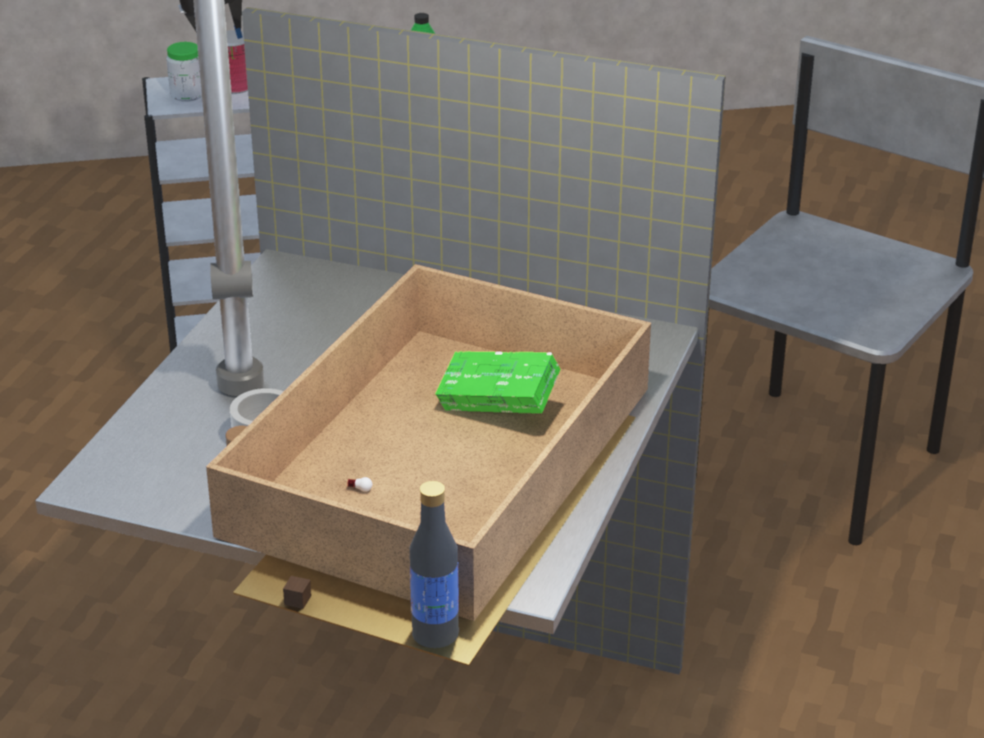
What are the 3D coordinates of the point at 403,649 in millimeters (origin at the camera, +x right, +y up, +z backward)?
(-164, -522, -3524)

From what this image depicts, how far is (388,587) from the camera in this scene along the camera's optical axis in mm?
2494

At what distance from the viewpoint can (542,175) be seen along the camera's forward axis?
118.43 inches

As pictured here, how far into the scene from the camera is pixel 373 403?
286.6 centimetres

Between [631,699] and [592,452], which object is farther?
[631,699]

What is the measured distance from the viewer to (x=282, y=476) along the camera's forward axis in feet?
8.899

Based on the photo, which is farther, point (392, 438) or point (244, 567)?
point (244, 567)

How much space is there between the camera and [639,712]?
3.382 m

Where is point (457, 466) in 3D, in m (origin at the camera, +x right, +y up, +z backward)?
(-0.050, -0.141, -2.731)

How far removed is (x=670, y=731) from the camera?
3342 mm

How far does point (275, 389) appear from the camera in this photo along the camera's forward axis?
2822 millimetres

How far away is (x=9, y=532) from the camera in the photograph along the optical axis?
381.6 cm

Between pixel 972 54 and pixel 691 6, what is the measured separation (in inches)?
34.66

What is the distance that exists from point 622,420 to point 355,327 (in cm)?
42.3

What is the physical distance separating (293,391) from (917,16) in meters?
3.272

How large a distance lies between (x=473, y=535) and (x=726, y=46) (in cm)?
305.9

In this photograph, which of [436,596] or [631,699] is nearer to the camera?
[436,596]
